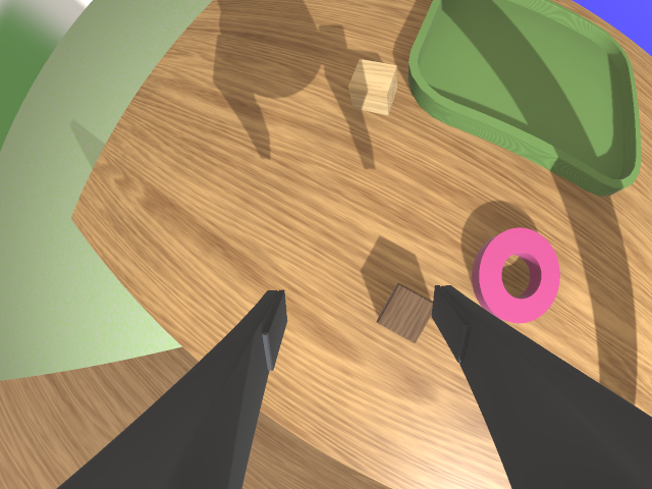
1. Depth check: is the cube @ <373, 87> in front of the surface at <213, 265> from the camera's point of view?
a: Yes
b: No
a
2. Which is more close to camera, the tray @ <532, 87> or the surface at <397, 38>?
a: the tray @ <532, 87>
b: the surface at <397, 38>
a
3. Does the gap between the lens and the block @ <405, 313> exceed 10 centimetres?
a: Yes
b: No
a
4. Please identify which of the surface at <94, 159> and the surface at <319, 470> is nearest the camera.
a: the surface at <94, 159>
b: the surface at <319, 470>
b
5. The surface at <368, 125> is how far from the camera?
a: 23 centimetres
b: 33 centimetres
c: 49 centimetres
a
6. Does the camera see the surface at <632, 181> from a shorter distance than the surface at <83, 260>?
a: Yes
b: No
a
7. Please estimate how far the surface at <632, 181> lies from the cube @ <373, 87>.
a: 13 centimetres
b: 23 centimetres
b
